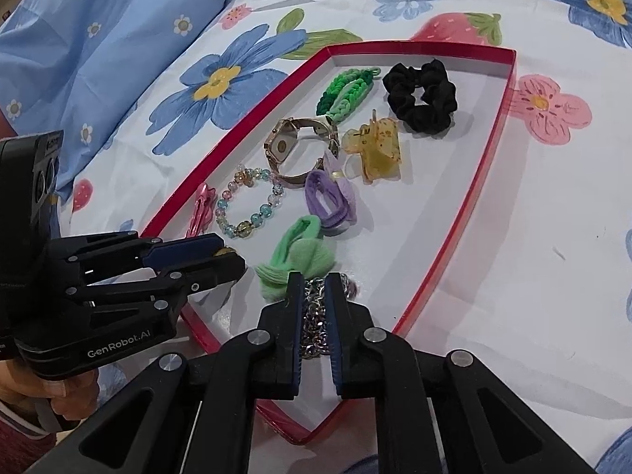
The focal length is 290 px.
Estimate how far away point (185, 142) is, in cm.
32.4
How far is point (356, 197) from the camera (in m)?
0.18
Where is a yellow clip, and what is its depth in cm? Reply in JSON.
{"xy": [375, 142], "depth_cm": 17.2}
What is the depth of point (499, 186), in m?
0.14
